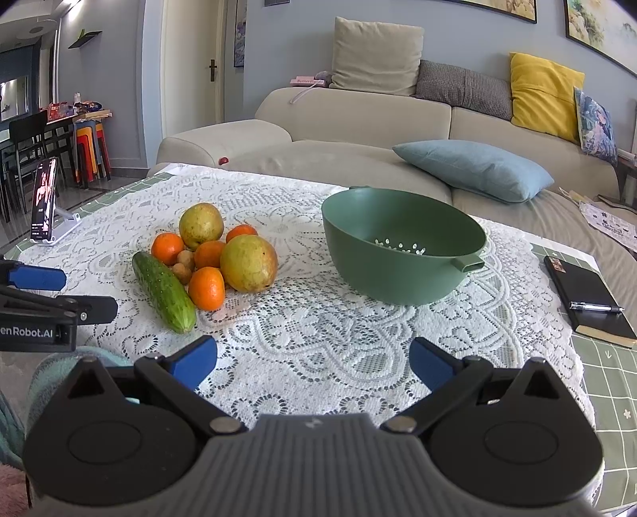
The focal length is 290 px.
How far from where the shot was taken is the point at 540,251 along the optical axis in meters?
0.468

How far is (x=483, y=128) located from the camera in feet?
3.573

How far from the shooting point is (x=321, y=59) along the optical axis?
1362 millimetres

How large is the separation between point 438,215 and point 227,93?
3131 mm

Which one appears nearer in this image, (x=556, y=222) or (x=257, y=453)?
(x=257, y=453)

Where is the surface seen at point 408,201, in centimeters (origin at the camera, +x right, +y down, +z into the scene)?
(13.8, -9.7, 41.1)

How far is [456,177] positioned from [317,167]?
15.88 inches

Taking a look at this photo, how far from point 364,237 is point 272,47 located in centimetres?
164.4

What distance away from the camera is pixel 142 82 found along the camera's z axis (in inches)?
70.35

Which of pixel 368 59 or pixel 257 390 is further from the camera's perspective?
pixel 368 59

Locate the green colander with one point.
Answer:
[402,247]

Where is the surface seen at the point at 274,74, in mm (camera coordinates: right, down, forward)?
(-234, -1150, 1500)

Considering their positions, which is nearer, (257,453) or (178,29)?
(257,453)

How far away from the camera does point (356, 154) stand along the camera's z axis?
952mm

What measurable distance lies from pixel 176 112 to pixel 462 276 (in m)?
2.902

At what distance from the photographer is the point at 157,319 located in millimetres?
281

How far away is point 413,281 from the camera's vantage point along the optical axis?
0.274 metres

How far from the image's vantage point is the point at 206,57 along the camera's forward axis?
2357mm
